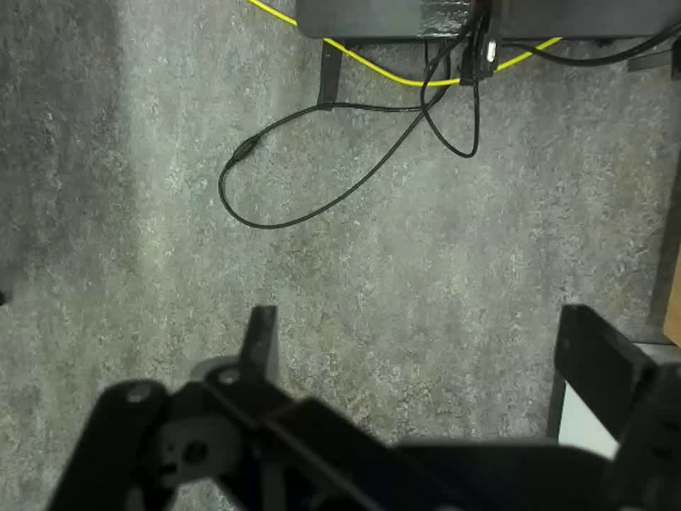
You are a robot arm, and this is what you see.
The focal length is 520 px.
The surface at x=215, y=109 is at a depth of one hundred thirty-eight centimetres.
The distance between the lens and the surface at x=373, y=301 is one hundred forty-six centimetres.
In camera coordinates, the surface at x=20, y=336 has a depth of one hundred sixty-five centimetres.
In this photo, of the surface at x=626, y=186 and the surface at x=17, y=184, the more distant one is the surface at x=17, y=184.
